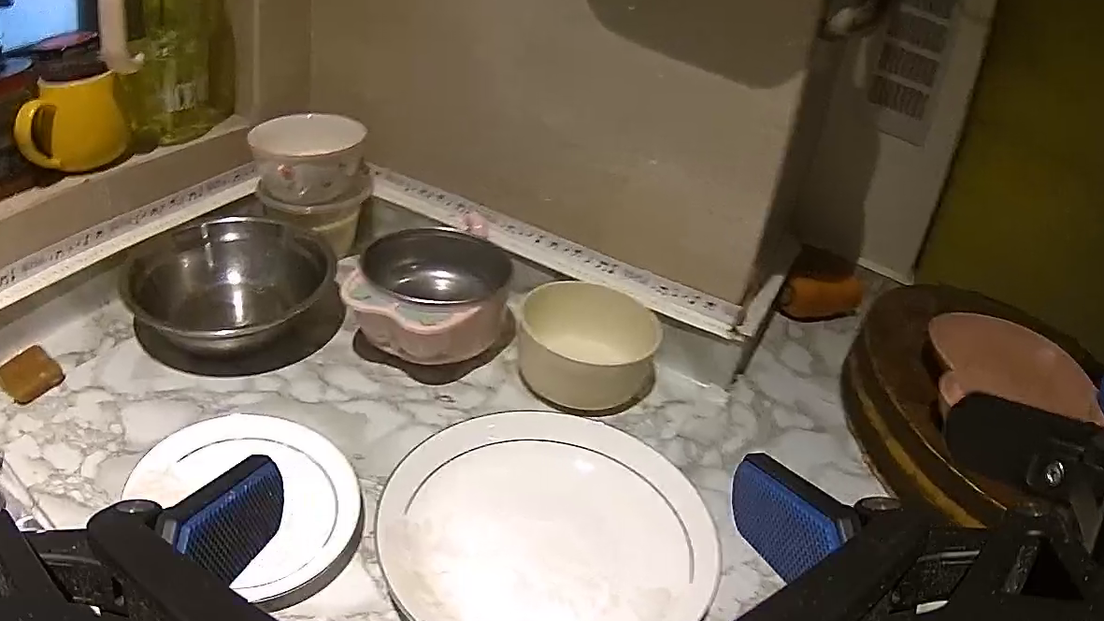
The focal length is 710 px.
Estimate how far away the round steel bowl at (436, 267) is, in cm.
56.4
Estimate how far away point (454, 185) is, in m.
0.652
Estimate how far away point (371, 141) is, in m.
0.682
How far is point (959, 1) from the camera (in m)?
0.529
